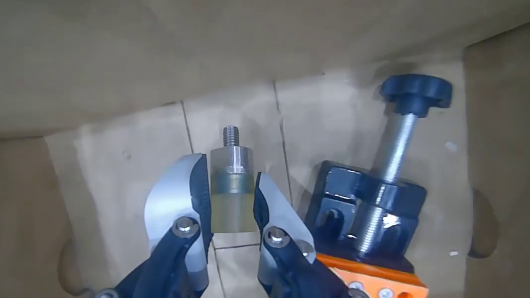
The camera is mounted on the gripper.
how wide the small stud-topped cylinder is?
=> 2.3 cm
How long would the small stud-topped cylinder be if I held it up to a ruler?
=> 5.6 cm
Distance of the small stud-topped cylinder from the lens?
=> 12.0 cm
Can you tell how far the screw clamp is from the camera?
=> 13.1 cm
